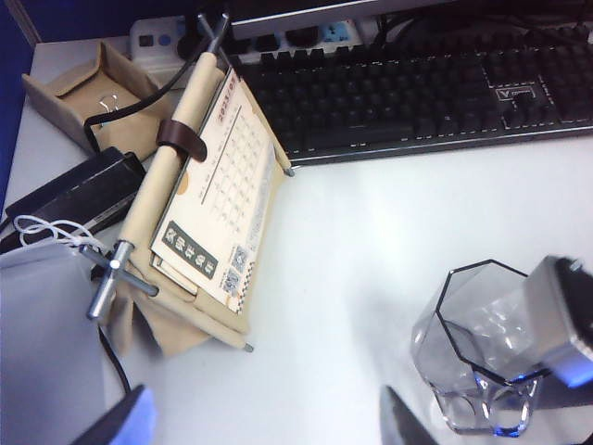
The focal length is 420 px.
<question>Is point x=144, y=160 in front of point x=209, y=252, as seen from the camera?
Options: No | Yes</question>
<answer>No</answer>
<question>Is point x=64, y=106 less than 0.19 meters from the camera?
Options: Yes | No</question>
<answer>No</answer>
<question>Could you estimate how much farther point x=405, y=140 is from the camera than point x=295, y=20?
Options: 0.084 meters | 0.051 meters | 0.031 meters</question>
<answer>0.084 meters</answer>
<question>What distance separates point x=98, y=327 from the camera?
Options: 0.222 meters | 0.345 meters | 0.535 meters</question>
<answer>0.345 meters</answer>
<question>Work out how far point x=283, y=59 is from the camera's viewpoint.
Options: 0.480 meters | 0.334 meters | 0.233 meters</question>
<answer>0.480 meters</answer>
